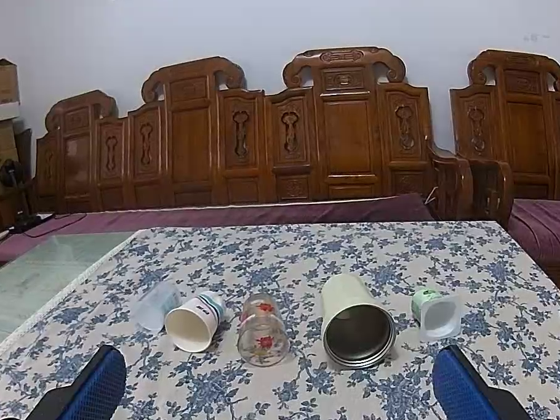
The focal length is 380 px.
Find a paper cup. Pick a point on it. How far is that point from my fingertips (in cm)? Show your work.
Where the fingertips would meet: at (282, 349), depth ~ 12.9 cm
Paper cup: at (190, 325), depth ~ 50.9 cm
Forward = object depth - fingertip depth = 50.9 - 12.9 = 38.0 cm
Right of the fingertips ~ -12.4 cm
Down from the fingertips ~ 7.6 cm
Total distance = sqrt(forward**2 + right**2 + down**2) = sqrt(38.0**2 + (-12.4)**2 + 7.6**2) = 40.7 cm
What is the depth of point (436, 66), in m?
1.408
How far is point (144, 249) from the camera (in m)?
0.905
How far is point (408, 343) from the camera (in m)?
0.488
